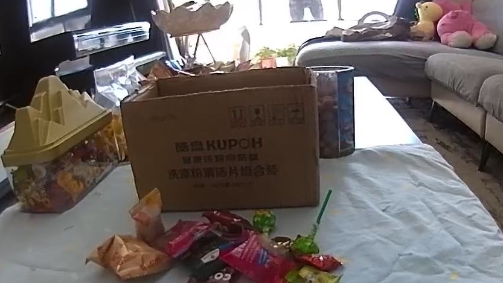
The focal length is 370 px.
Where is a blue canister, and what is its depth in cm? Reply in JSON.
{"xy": [333, 79], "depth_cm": 53.7}
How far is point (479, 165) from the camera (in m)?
1.404
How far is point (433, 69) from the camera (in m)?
1.731
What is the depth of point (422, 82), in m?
1.943
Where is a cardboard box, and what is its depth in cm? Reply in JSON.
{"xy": [218, 140], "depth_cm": 41.0}
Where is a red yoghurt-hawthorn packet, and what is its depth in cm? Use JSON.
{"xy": [255, 257], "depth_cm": 31.7}
